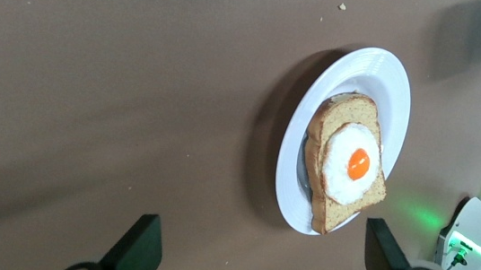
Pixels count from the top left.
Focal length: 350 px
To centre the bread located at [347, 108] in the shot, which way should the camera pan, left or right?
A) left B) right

B

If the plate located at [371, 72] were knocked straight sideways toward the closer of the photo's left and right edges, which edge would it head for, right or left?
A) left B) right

B

